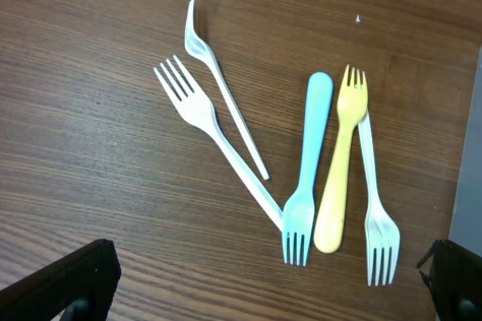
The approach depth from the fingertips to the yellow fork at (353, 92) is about 201 millimeters.
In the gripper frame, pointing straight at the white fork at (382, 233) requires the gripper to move down.
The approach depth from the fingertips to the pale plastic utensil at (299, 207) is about 139 millimeters.
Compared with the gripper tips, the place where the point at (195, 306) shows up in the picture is lower.
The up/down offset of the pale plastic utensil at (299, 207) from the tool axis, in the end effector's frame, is 91 millimeters down.
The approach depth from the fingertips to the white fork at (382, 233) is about 132 millimeters.
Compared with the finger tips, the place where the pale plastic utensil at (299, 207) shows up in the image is higher.
